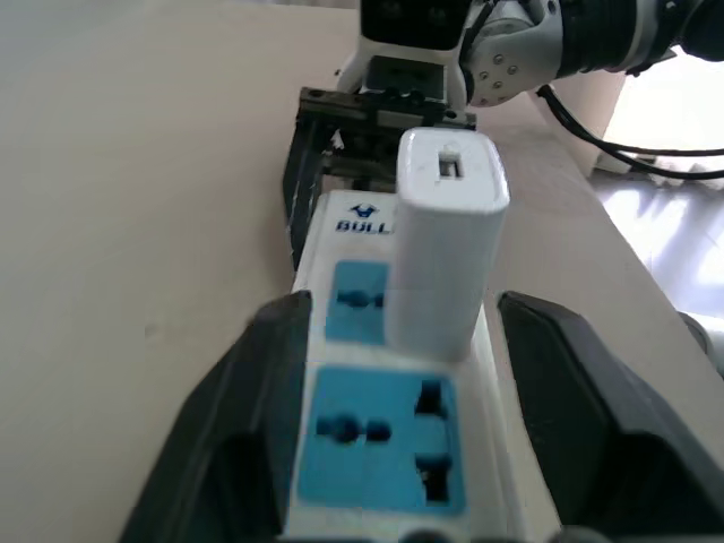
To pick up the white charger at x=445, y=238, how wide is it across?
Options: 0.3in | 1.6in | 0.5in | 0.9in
0.9in
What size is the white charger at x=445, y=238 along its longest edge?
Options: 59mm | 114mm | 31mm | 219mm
59mm
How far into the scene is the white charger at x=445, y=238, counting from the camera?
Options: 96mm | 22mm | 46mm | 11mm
96mm
